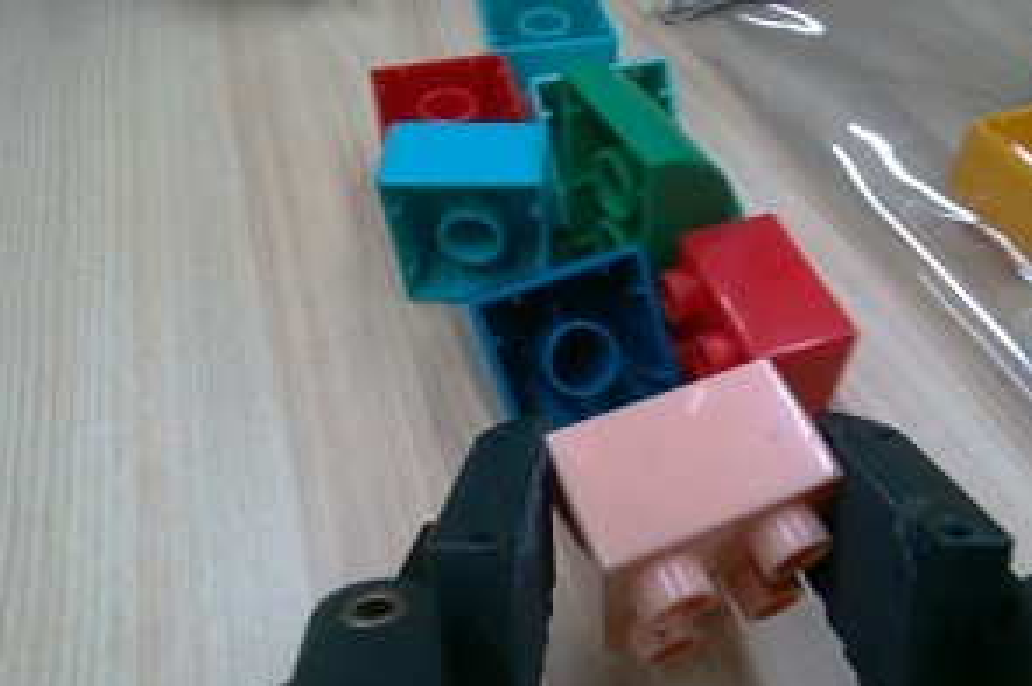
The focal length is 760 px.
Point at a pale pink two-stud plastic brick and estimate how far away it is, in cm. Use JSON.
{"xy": [697, 474], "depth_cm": 7.7}
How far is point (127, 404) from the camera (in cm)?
14.8
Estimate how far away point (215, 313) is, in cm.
16.2
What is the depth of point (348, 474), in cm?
14.0
